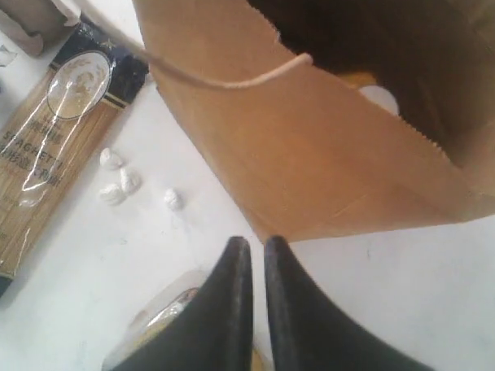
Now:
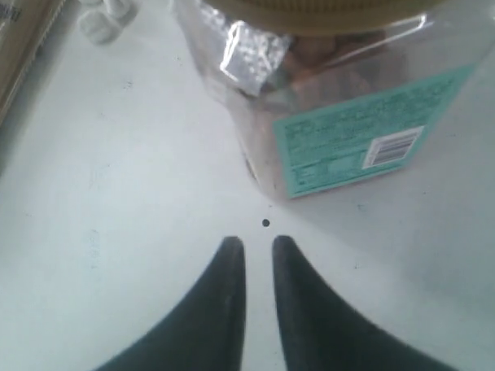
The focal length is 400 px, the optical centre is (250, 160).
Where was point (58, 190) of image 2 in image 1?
[60, 312]
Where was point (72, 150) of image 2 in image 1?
[74, 284]
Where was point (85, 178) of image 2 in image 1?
[80, 308]
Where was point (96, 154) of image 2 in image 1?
[91, 291]
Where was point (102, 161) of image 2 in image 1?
[94, 298]
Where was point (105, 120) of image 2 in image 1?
[101, 266]
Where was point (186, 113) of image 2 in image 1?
[157, 276]
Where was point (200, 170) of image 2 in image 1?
[157, 320]
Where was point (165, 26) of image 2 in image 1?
[157, 203]
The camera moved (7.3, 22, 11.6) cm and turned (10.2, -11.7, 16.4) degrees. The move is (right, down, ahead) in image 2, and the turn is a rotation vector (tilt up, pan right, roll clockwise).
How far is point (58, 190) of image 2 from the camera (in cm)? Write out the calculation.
Match in image 1: (60, 312)
Lens distortion: small
With the camera's turn undone = (60, 312) rotated by (-10.2, 11.7, -16.4) degrees = (199, 426)
Parallax in y = 426 - 190 = 236 px
Pixels from centre = 426 - 160 = 266 px
Depth = (focal length * move down - pixels from centre * move ahead) / parallax = (400 * 22 - 266 * 11.6) / 236 = (8800 - 3085.6) / 236 = 5714.4 / 236 = 24.2 cm
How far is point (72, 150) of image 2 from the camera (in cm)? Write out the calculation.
Match in image 1: (74, 284)
Lens distortion: small
With the camera's turn undone = (74, 284) rotated by (-10.2, 11.7, -16.4) degrees = (206, 392)
Parallax in y = 392 - 150 = 242 px
Pixels from centre = 392 - 160 = 232 px
Depth = (focal length * move down - pixels from centre * move ahead) / parallax = (400 * 22 - 232 * 11.6) / 242 = (8800 - 2691.2) / 242 = 6108.8 / 242 = 25.2 cm
